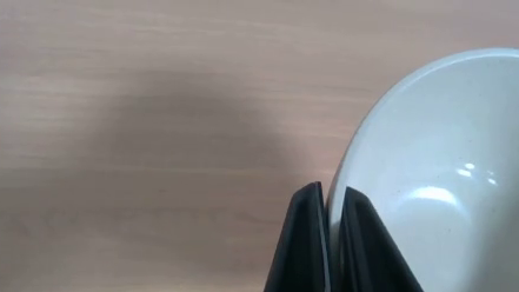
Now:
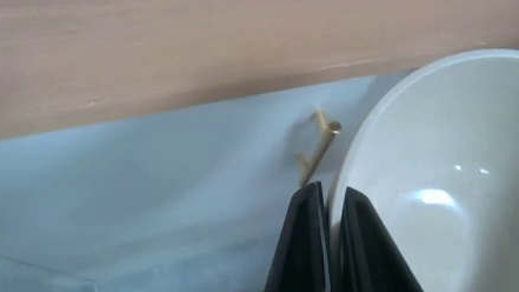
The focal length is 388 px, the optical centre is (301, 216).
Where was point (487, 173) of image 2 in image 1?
moved
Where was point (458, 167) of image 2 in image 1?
moved
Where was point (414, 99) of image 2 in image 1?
moved
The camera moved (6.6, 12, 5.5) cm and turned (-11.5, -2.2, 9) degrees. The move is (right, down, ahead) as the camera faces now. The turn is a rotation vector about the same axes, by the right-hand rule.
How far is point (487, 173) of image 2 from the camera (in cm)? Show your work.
Same point in image 1: it moved, so can't triangulate
Depth by eye ≈ 17.6 cm
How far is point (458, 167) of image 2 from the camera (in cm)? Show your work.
Same point in image 1: it moved, so can't triangulate
Depth by eye ≈ 17.5 cm
